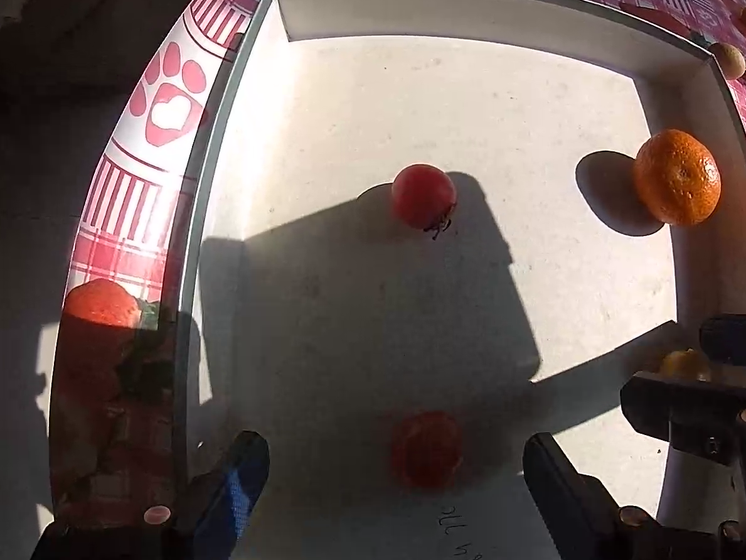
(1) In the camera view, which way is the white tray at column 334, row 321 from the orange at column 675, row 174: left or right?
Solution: left
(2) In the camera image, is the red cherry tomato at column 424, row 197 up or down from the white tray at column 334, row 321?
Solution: up
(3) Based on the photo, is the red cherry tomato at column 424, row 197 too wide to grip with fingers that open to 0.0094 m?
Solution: yep
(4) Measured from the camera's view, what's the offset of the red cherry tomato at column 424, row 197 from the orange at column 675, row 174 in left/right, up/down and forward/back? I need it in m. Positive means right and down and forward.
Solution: (-0.091, +0.015, +0.012)
